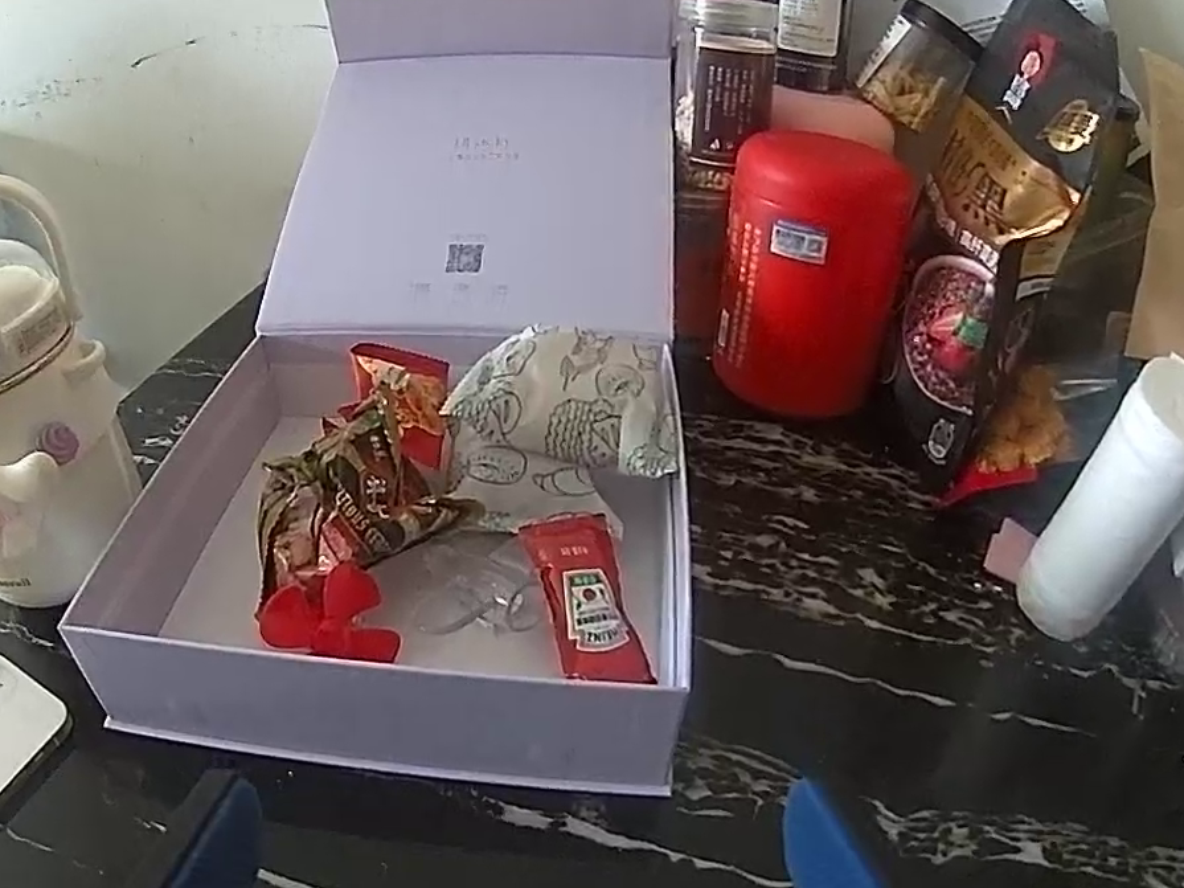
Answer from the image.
<question>Tell me the distance between the lavender box at (480,191) and the white patterned pastry packet at (584,400). I need it in cm. Leave out the unit.</question>
<answer>18.1</answer>
<question>How far off is the red canister from whoever took this picture, in cm? Leave out the unit.</question>
<answer>36.6</answer>
<question>For the white patterned pastry packet at (584,400) and the lavender box, whose distance to the camera is larger?</question>
<answer>lavender box</answer>
<question>depth from camera for the white tube
I need it in cm. Leave out the unit.</question>
<answer>23.2</answer>
<question>What's the physical length of the white patterned pastry packet at (584,400), in cm? Leave out the unit.</question>
<answer>9.7</answer>
